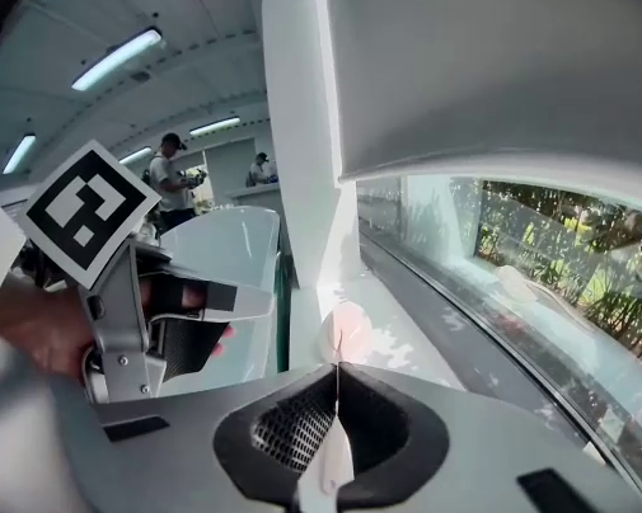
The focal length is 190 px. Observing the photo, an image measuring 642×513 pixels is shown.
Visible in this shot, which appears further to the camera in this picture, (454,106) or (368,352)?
(368,352)

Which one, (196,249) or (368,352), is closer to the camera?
(368,352)

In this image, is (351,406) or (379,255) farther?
(379,255)

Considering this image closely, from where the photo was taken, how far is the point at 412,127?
15.5cm

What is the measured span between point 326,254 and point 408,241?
0.397m

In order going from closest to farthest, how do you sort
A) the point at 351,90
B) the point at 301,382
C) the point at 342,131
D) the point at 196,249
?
the point at 301,382, the point at 351,90, the point at 342,131, the point at 196,249

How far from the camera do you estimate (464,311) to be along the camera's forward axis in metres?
0.305

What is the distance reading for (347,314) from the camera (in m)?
0.348

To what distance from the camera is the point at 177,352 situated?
12.8 centimetres

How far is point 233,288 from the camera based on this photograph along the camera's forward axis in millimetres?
127

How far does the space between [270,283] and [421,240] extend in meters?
0.571

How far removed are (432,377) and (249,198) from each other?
5.541 feet

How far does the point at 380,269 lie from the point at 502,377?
426 mm

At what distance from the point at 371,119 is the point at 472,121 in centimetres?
19.7

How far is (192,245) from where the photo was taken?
0.905 m

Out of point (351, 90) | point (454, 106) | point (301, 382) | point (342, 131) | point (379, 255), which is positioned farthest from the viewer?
point (379, 255)

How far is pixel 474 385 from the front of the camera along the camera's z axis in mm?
193

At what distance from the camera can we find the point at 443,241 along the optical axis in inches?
23.82

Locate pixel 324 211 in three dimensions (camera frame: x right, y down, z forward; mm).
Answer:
(10, -126, 530)

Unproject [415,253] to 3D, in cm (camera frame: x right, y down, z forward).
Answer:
(32.3, -1.3, 61.8)

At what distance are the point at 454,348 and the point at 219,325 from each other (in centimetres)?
32.6

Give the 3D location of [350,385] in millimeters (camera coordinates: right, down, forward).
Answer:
(14, 65, 85)

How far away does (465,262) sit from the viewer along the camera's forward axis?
0.610 meters
